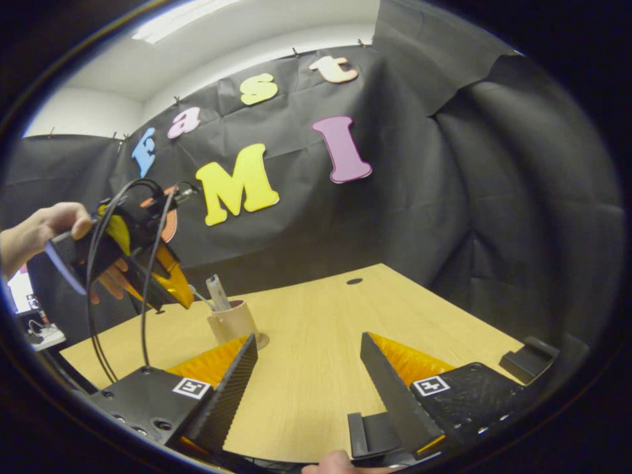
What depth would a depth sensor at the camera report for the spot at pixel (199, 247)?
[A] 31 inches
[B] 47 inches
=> [A] 31 inches
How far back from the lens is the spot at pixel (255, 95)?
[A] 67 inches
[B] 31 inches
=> [B] 31 inches
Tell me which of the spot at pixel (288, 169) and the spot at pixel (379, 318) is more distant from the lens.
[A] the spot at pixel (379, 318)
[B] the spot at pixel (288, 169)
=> [B] the spot at pixel (288, 169)
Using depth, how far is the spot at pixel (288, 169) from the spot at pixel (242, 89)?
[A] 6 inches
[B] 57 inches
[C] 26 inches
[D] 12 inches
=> [C] 26 inches
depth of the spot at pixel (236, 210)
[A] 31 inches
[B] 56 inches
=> [A] 31 inches
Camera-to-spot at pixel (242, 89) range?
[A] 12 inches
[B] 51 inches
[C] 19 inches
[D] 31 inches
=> [D] 31 inches
